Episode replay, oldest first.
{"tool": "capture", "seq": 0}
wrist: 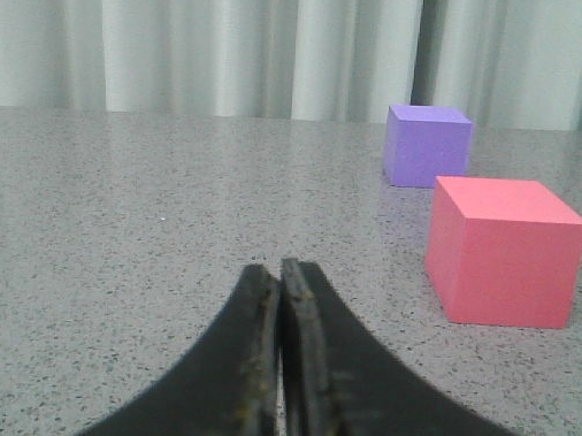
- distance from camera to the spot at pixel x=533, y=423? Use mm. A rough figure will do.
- 241 millimeters
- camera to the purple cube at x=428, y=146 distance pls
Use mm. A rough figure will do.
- 477 millimeters
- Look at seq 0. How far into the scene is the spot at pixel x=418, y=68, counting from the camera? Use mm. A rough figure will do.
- 706 millimeters
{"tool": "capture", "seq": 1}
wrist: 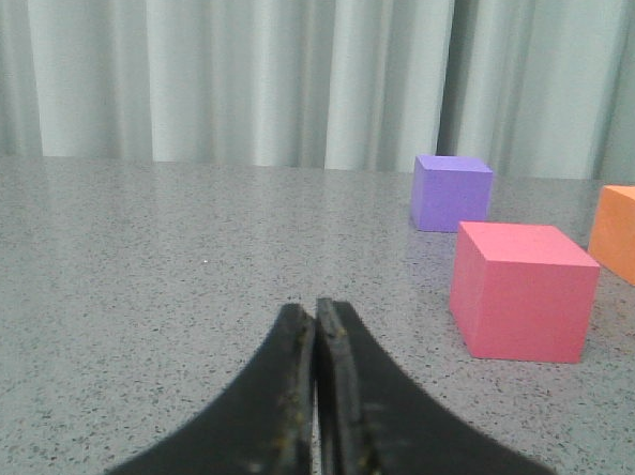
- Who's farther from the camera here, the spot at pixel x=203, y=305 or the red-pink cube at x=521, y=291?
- the spot at pixel x=203, y=305
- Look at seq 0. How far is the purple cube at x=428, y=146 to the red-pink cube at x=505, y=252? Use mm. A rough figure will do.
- 204 millimeters
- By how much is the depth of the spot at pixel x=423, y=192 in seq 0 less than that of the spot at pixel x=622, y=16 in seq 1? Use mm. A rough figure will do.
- 159 millimeters
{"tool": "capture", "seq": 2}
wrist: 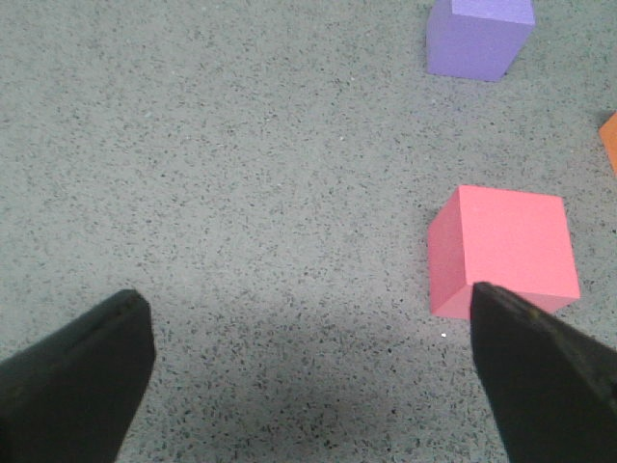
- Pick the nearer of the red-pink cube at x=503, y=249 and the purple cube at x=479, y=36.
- the red-pink cube
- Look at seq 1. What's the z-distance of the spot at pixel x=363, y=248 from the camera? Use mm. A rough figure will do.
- 443 millimeters
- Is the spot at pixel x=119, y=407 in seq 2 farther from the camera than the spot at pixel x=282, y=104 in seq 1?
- nope
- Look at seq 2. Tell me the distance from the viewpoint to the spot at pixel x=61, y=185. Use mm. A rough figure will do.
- 314 millimeters
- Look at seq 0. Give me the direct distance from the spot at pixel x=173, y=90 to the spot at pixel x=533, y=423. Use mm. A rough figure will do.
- 600 millimeters
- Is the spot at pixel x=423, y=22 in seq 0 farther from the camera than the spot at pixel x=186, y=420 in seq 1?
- yep
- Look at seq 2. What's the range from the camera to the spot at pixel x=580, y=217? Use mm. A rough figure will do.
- 338 millimeters
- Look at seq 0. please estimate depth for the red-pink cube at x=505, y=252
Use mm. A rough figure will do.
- 288 millimeters
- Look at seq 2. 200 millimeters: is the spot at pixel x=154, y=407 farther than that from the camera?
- yep
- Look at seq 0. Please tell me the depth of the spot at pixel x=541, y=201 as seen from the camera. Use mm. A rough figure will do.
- 304 millimeters
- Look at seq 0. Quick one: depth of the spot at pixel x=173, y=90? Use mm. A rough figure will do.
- 725 millimeters
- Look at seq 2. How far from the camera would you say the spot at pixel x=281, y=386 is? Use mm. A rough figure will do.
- 268 millimeters
